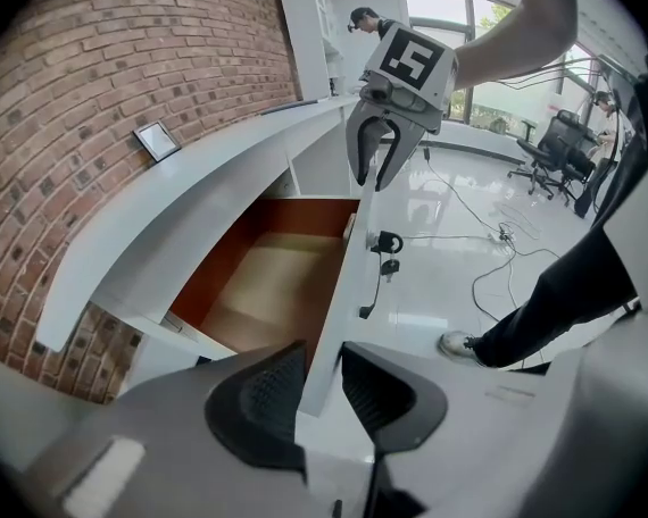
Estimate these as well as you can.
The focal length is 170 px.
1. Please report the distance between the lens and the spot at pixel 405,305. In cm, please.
71.8 cm.
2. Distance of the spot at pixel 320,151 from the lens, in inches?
27.9 in.
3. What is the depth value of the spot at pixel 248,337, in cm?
20.6 cm.
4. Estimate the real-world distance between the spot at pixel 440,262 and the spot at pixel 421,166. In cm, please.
138.4 cm.
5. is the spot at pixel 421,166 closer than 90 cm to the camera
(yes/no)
No.
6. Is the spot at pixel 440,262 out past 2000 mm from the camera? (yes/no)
No.
